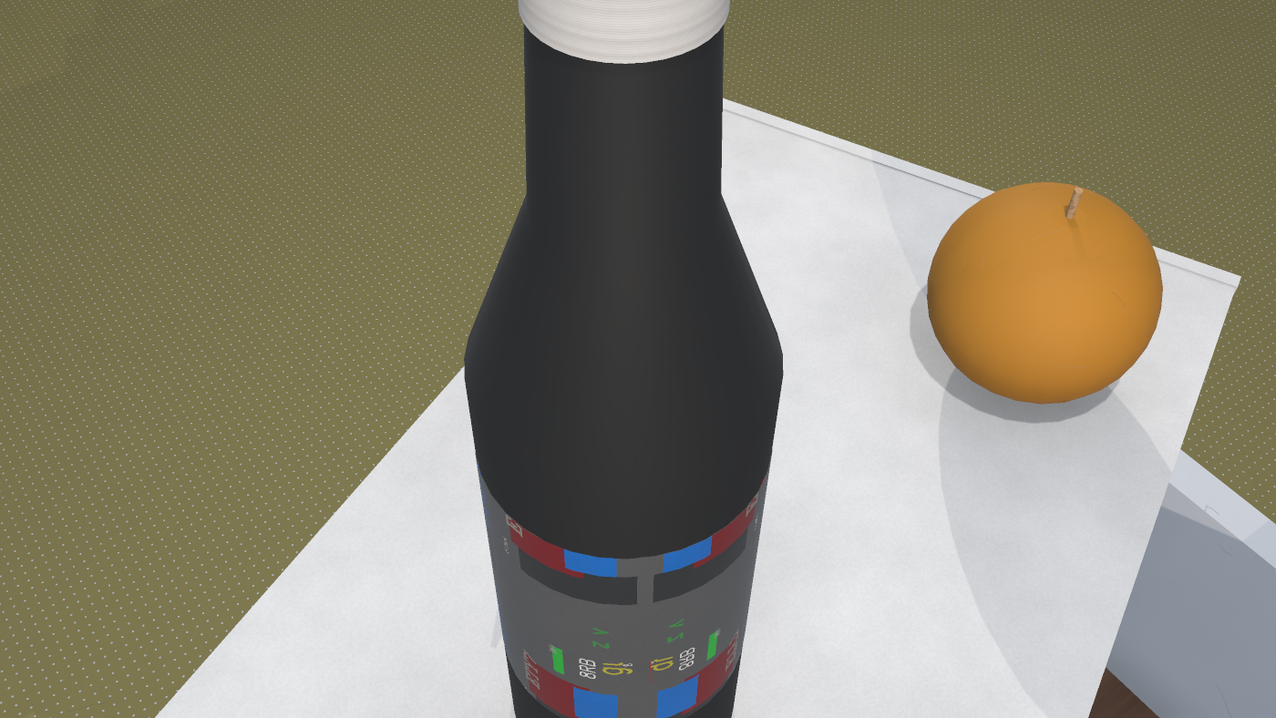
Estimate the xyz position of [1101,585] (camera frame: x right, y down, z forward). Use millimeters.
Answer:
(135, 66, 358)

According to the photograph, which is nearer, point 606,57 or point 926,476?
point 606,57

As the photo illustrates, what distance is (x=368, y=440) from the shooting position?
1.95 meters

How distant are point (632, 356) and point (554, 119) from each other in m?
0.04

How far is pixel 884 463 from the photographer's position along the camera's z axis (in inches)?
15.23

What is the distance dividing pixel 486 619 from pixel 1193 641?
1.329ft

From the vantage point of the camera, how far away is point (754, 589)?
35.6cm

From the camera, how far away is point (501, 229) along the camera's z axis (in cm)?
227.5

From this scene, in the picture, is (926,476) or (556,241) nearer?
(556,241)

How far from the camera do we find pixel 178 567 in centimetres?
179.1

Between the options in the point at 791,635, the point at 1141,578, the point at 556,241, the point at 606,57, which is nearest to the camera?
the point at 606,57

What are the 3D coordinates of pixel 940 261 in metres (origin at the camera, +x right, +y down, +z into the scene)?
(0.095, -0.030, 0.386)

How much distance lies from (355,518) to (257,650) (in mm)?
48

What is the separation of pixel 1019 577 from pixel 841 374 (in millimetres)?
89

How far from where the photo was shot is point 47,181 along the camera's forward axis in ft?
7.72

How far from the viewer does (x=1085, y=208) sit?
14.55 inches

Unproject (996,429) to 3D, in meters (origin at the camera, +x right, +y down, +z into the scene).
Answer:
(0.116, 0.023, 0.396)

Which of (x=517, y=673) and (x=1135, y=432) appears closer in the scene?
(x=517, y=673)

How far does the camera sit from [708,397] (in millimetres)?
208

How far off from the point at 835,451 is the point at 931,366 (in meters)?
0.05

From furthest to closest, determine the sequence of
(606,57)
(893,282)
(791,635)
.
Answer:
(893,282) → (791,635) → (606,57)

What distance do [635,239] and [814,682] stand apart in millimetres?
190

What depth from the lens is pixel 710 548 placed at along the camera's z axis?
0.23m
